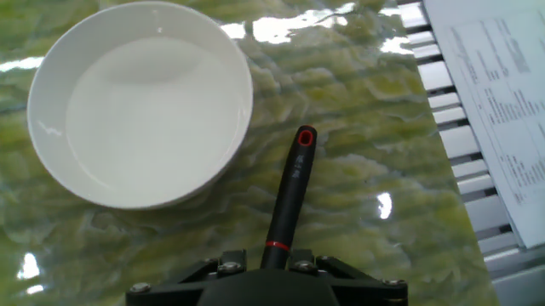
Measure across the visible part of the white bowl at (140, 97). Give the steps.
Real size ≈ 18.1 cm
Edges: (28, 105), (251, 105)
Size in the image = 251 − 28 = 223 px
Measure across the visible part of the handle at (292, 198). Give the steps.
Real size ≈ 2.4 cm
Edges: (278, 195), (302, 201)
Size in the image = √((302 − 278)² + (201 − 195)²) = 25 px
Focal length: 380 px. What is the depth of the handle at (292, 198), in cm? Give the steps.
Distance from the camera = focal length × real size ÷ size in the image = 380 × 2.4 ÷ 25 = 36.5 cm
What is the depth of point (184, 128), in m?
0.379
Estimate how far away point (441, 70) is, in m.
0.434
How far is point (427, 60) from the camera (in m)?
0.437
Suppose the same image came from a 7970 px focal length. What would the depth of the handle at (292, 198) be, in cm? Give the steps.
Distance from the camera = focal length × real size ÷ size in the image = 7970 × 2.4 ÷ 25 = 765.1 cm
